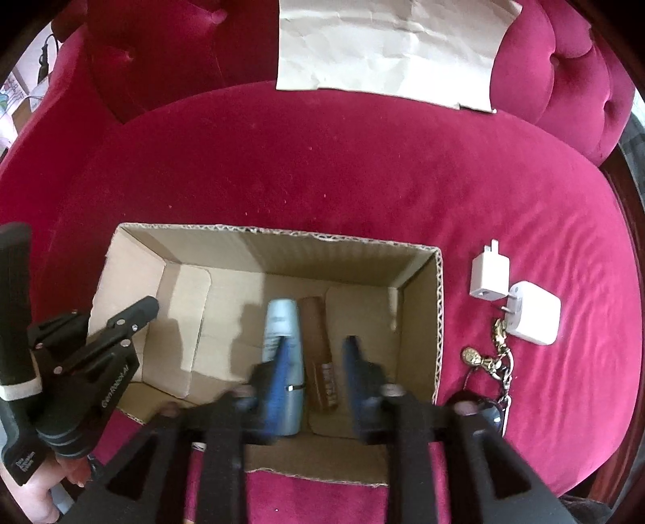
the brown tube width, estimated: 1.7 centimetres
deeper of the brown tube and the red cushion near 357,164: the red cushion
